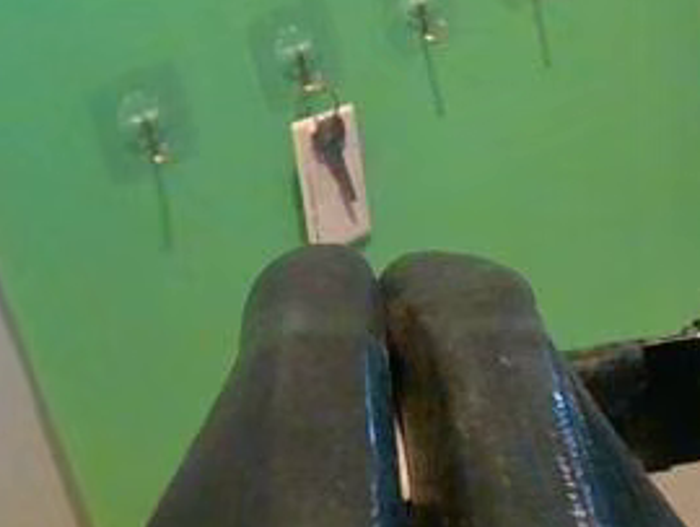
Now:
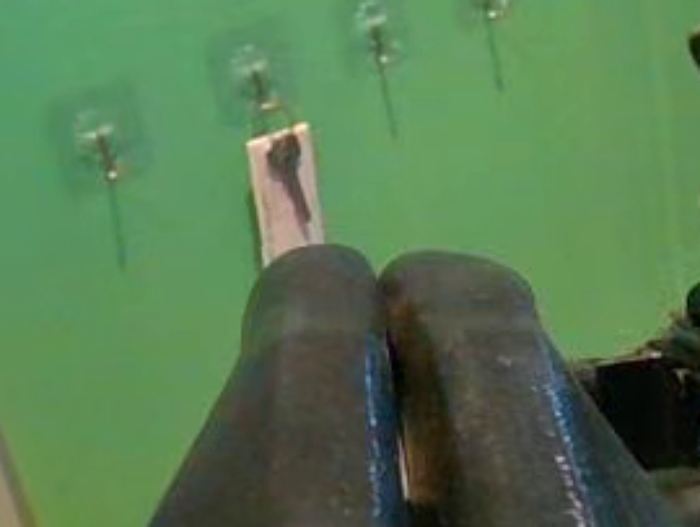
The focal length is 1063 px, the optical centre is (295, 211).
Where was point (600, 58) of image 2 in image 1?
[650, 32]
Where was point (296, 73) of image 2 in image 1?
[340, 54]
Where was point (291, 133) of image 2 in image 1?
[336, 114]
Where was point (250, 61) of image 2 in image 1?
[294, 41]
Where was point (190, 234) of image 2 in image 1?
[235, 218]
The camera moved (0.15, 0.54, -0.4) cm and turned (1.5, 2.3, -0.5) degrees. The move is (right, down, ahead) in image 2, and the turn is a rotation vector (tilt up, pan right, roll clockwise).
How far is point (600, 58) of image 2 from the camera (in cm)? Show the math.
Same point in image 1: (650, 32)
Lens distortion: small
Without the rotation = (650, 32) rotated by (-1.5, -2.3, 0.5) degrees = (603, 65)
Parallax in y = 65 - 58 = 7 px, too small to triangulate
Depth ≈ 74.4 cm
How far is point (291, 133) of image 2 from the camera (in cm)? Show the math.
Same point in image 1: (336, 114)
Lens distortion: small
Without the rotation = (336, 114) rotated by (-1.5, -2.3, 0.5) degrees = (294, 142)
Parallax in y = 142 - 133 = 9 px, too small to triangulate
Depth ≈ 60.5 cm
